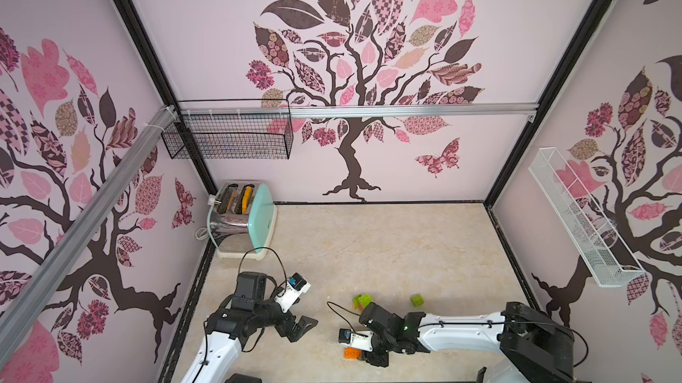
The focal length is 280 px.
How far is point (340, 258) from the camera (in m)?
1.06
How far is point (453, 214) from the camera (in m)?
1.20
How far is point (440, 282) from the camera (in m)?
1.01
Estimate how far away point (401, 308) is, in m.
0.93
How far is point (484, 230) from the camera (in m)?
1.15
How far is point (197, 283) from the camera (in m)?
1.05
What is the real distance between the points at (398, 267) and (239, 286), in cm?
61.1
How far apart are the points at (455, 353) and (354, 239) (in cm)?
51.3
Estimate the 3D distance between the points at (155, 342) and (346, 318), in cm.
59.0
